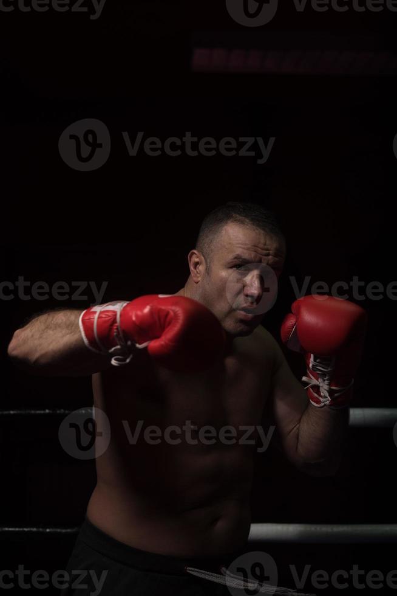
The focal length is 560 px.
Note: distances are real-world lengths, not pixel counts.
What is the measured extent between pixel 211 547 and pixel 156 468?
0.23 meters

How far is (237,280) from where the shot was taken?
1391mm

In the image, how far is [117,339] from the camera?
1.08 m

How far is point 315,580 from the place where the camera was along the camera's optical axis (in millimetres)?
2109

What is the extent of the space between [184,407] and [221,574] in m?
0.41

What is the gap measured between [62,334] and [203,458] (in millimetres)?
498

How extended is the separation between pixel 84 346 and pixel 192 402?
0.39 m

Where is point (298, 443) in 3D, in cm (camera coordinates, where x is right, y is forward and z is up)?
(27, 152, -39)

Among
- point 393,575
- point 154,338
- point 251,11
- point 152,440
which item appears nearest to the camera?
point 154,338

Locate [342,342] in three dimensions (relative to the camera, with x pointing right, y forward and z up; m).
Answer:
(0.33, 1.31, -0.10)

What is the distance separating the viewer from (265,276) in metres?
1.39

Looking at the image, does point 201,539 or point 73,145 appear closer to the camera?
point 201,539

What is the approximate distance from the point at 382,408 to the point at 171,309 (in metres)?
0.89

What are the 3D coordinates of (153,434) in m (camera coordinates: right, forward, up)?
(-0.11, 1.33, -0.32)

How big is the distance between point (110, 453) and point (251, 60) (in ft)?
4.56

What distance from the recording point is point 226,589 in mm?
1406

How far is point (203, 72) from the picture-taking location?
196cm

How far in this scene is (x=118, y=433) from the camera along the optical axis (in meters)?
1.35

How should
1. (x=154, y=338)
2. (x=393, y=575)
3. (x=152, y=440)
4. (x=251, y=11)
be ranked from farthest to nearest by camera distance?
(x=393, y=575), (x=251, y=11), (x=152, y=440), (x=154, y=338)

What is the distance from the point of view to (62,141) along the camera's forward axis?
1945mm

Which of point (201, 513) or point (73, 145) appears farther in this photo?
point (73, 145)

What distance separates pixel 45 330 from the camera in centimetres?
116

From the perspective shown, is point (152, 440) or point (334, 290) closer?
point (152, 440)
